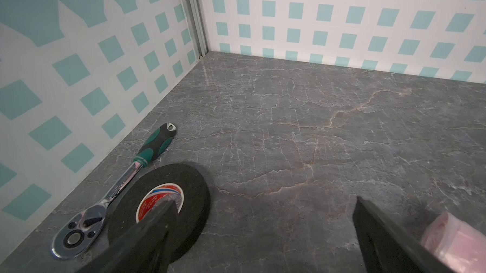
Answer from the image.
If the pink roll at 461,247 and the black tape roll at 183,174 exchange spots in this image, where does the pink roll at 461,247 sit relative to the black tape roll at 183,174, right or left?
left
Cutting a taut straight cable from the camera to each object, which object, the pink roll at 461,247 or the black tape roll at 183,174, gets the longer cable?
the black tape roll
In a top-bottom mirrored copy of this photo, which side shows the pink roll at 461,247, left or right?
right
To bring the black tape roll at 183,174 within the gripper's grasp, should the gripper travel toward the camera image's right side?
no
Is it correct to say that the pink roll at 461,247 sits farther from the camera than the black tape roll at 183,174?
no
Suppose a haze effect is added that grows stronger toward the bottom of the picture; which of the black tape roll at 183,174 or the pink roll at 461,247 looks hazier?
the pink roll
